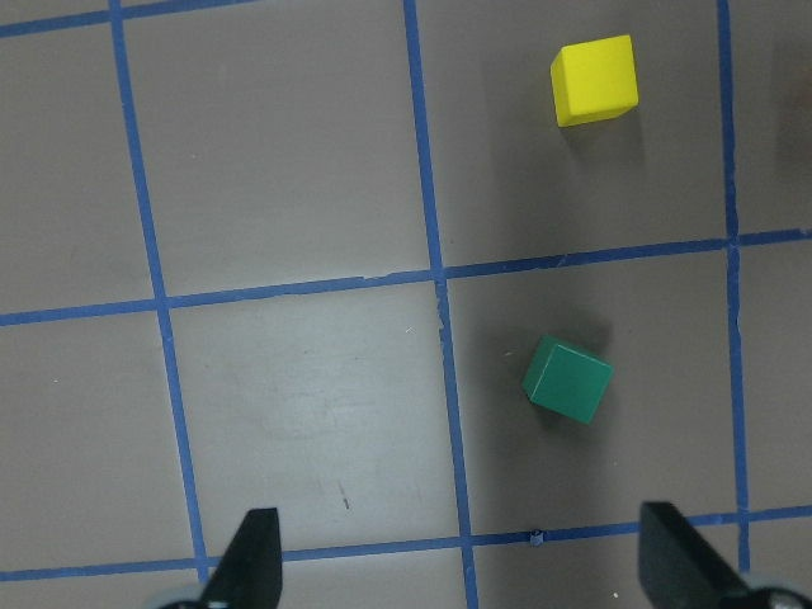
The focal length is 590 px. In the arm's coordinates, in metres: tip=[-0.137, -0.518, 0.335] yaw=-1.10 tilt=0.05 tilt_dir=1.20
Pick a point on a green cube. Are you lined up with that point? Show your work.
Green cube: pixel (565, 379)
Spot straight below the gripper: (441, 343)
Gap right in the image ~ 0.094 m
Gap up in the image ~ -0.023 m
Image right, in the arm's axes = (cos(yaw), sin(yaw)) = (cos(-1.10), sin(-1.10)) = (0.454, -0.891)
Image up, in the arm's axes = (-sin(yaw), cos(yaw)) = (0.891, 0.454)
Move = gap right * image right + gap up * image up = 0.094 * (0.454, -0.891) + (-0.023) * (0.891, 0.454) = (0.022, -0.094) m
Goal = tip + move = (-0.137, -0.518) + (0.022, -0.094) = (-0.115, -0.612) m
Length of the move = sqrt(0.022**2 + (-0.094)**2) = 0.097 m
Lined up (within 0.02 m)? 0.097 >= 0.02, so no
